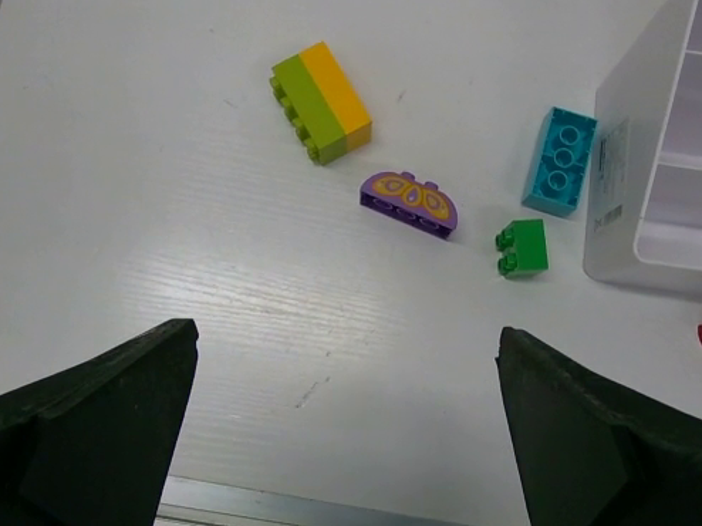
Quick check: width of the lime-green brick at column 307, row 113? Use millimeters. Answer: ~24mm
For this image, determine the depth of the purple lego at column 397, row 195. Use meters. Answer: ~0.342m
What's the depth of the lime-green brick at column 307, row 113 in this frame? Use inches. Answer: ~13.8in
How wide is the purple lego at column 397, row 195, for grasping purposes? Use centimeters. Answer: ~2.6cm
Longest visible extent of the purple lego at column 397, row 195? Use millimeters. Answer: ~60mm
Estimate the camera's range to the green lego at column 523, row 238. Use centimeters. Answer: ~34.0cm
